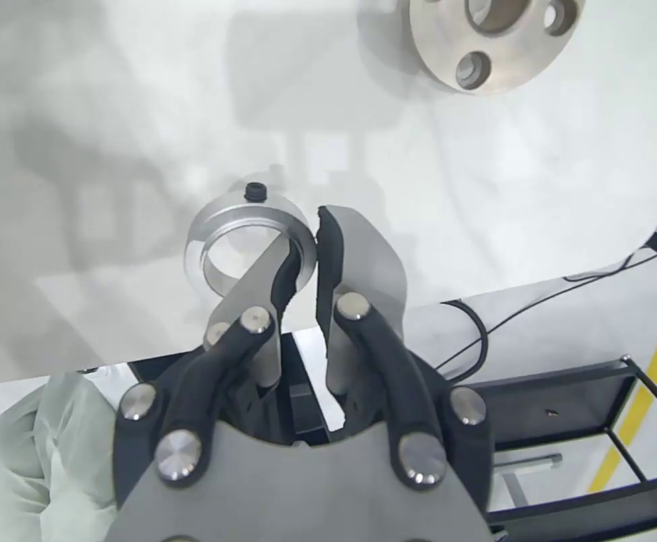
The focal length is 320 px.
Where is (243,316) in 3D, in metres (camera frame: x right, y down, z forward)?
(-0.024, 0.013, 0.088)

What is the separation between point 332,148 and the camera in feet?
0.434

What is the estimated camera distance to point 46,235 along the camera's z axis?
14.8 cm

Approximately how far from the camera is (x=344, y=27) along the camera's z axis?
0.347 feet

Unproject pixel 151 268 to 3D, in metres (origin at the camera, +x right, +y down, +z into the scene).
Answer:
(-0.094, 0.000, 0.164)

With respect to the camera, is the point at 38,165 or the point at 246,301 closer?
the point at 246,301

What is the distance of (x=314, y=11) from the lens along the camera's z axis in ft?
0.335

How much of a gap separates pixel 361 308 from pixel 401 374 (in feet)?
0.061

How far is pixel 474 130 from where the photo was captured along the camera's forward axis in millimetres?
131

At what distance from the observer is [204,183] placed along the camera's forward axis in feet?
0.452

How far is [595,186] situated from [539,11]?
0.321 feet

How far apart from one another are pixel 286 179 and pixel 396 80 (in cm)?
6.1

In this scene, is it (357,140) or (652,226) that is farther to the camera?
(652,226)

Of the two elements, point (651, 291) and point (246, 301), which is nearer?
point (246, 301)

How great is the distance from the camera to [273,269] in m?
0.111

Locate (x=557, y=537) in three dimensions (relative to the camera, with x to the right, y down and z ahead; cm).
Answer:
(64.3, 75.2, 91.7)

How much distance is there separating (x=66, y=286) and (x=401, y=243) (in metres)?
0.182

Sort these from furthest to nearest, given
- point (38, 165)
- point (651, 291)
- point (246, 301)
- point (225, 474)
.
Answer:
point (651, 291) > point (38, 165) > point (246, 301) > point (225, 474)

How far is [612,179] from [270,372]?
17.9 centimetres

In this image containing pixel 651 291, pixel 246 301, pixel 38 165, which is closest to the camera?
pixel 246 301

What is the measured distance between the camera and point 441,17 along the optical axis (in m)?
0.086

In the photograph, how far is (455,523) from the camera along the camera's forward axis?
54 mm

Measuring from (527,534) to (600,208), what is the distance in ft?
3.761
